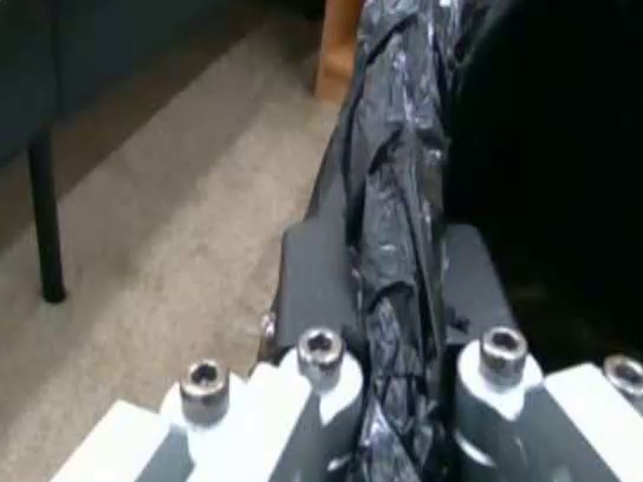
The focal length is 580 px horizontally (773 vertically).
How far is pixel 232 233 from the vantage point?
32.91 inches

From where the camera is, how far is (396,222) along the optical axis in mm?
104

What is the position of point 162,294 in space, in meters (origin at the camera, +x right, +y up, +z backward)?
(-0.201, -0.051, -0.733)

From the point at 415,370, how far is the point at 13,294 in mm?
710

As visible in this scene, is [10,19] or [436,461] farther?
[10,19]

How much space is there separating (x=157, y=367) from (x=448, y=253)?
1.946 ft

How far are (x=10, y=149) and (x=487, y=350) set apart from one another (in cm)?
54.5

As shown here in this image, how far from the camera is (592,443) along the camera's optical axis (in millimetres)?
73

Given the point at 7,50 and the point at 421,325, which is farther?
the point at 7,50

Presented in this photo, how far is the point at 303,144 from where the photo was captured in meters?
1.037

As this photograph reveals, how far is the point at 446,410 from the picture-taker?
9.6 centimetres

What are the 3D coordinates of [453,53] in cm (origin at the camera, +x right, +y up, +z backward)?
(2.7, 2.9, -11.7)

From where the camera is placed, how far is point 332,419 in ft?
0.297

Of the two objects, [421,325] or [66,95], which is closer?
[421,325]

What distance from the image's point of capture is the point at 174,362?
26.27 inches

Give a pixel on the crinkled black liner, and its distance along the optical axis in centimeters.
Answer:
(398, 180), 10.6 centimeters

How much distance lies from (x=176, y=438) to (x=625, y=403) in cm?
6.3

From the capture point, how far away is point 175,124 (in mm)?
1009
